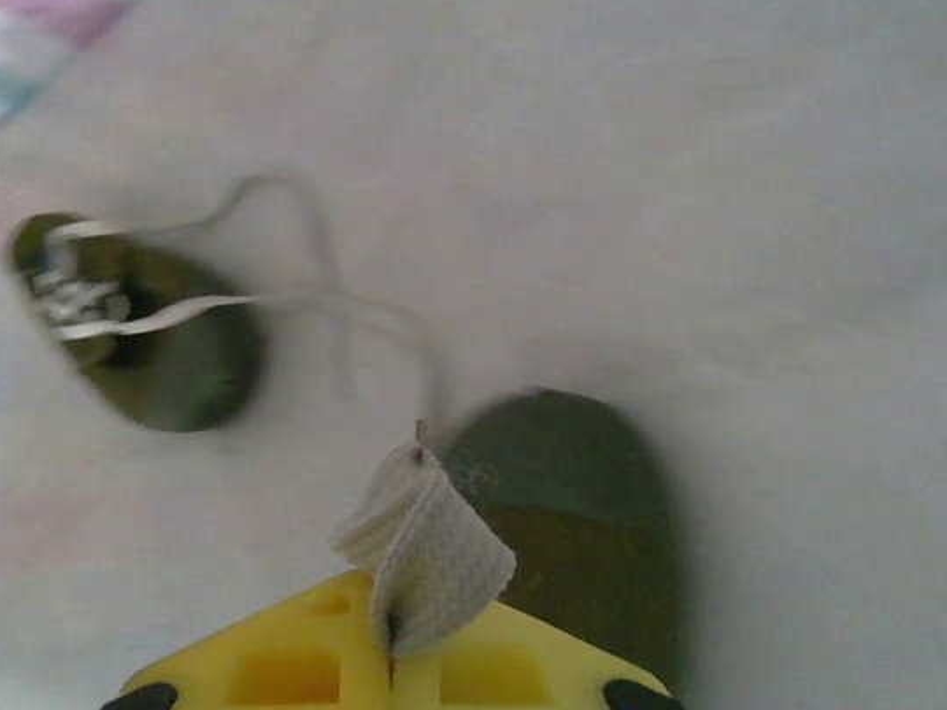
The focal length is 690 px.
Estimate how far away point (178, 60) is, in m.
0.478
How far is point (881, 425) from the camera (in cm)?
18.6
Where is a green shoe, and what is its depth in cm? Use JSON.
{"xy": [551, 465], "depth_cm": 20.9}
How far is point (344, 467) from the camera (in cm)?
32.1
